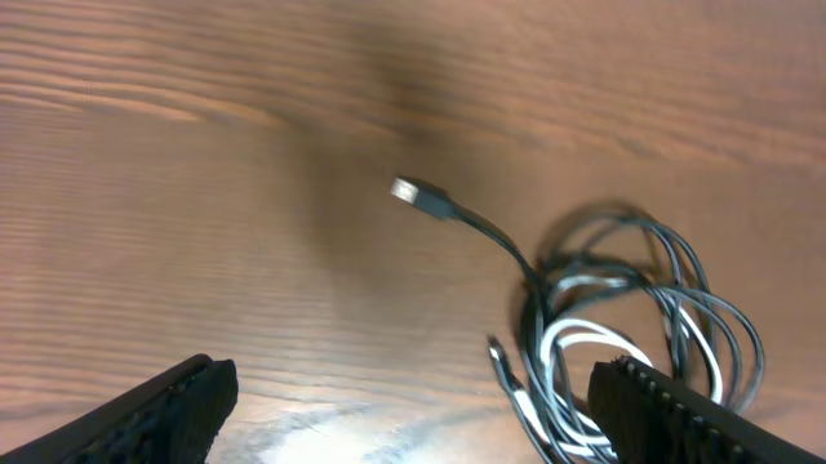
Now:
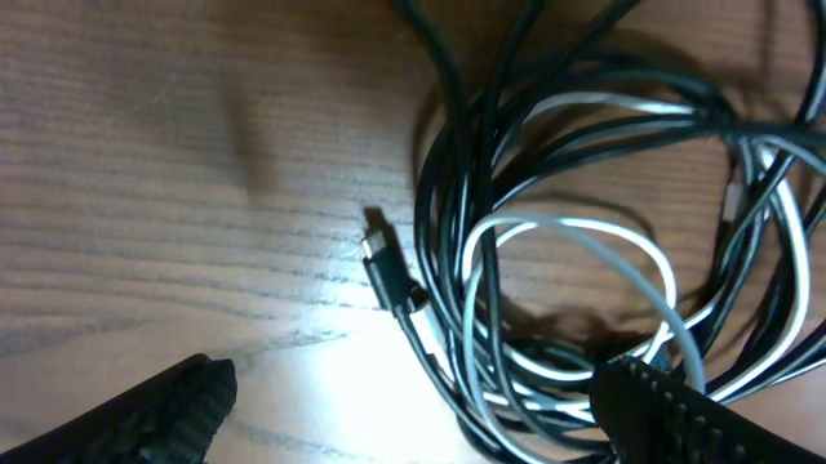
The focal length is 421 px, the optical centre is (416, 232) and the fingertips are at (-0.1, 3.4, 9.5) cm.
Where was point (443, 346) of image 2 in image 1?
[535, 412]
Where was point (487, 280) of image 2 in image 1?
[560, 366]
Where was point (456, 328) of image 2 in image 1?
[545, 397]
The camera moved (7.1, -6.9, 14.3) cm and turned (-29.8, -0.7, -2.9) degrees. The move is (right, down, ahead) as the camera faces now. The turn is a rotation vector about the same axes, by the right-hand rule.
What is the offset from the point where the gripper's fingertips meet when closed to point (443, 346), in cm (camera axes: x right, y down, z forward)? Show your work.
Same point in image 1: (535, 412)
Lens distortion: small
Corrected for the turn = (535, 412) rotated by (29.8, 0.7, 2.9) degrees = (528, 189)
Shift in y = 189 - 346 = -157 px
Pixels from centre = 189 - 232 = -43 px
Depth = (focal length * move down - pixels from centre * move ahead) / shift = (421 * (-6.9) - (-43) * 14.3) / (-157) = (-2904.9 - (-614.9)) / (-157) = -2290 / (-157) = 14.6 cm
Right of the camera = (x - centre x) * depth / focal length = (443 - 416) * 14.6 / 421 = 0.9 cm
Down from the camera = (y - centre y) * depth / focal length = (346 - 232) * 14.6 / 421 = 4.0 cm
From the fingertips = (right, down, depth) - fingertips = (0.9, 4.0, 14.6) - (-0.1, 3.4, 9.5) = (1.0, 0.6, 5.1) cm
If I closed now, would that point be between the fingertips? no
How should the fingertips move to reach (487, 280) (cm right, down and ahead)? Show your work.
Same point in image 1: (560, 366)
Lens distortion: small
Corrected for the turn = (560, 366) rotated by (29.8, 0.7, 2.9) degrees = (560, 149)
Shift in y = 149 - 280 = -131 px
Pixels from centre = 149 - 232 = -83 px
Depth = (focal length * move down - pixels from centre * move ahead) / shift = (421 * (-6.9) - (-83) * 14.3) / (-131) = (-2904.9 - (-1186.9)) / (-131) = -1718 / (-131) = 13.1 cm
Right of the camera = (x - centre x) * depth / focal length = (487 - 416) * 13.1 / 421 = 2.2 cm
Down from the camera = (y - centre y) * depth / focal length = (280 - 232) * 13.1 / 421 = 1.5 cm
From the fingertips = (right, down, depth) - fingertips = (2.2, 1.5, 13.1) - (-0.1, 3.4, 9.5) = (2.3, -1.9, 3.6) cm
If I closed now, would that point be between the fingertips? no
